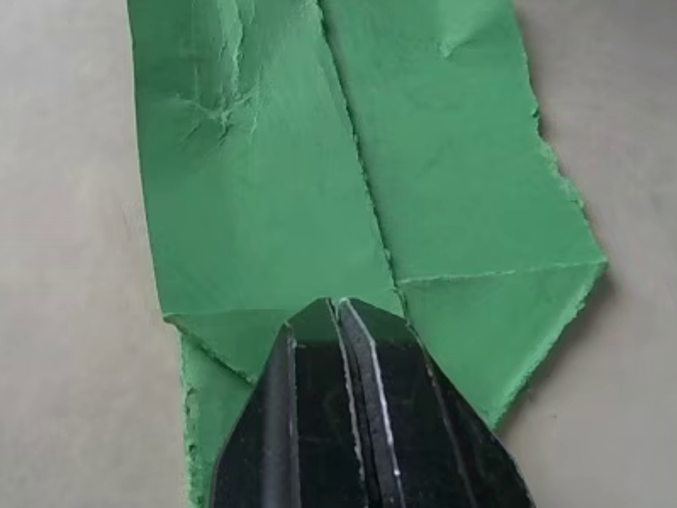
<question>How far is the spot at pixel (309, 340) from me, looking through this camera? Use inches. Digits only.</question>
<answer>3.2</answer>
<question>Which is at less depth: the spot at pixel (545, 250) or the spot at pixel (72, 7)?</question>
<answer>spot at pixel (545, 250)</answer>
<question>Using depth, how far is the spot at pixel (545, 250) from the spot at pixel (214, 364)? Use inches. Digits only.</question>
<answer>2.3</answer>
<question>If I'm looking through this camera, how far away is the spot at pixel (214, 364)? Use inches. Digits only.</question>
<answer>3.9</answer>
<question>Is the spot at pixel (39, 284) set back farther from the camera than the spot at pixel (326, 129)?</question>
<answer>no</answer>
<question>how far between the spot at pixel (326, 129) and the spot at pixel (309, 340)
Use inches. Digits only.</question>
<answer>2.1</answer>
<question>how far away is the spot at pixel (419, 299) from the camera in this shot
Use inches. Digits only.</question>
<answer>4.3</answer>
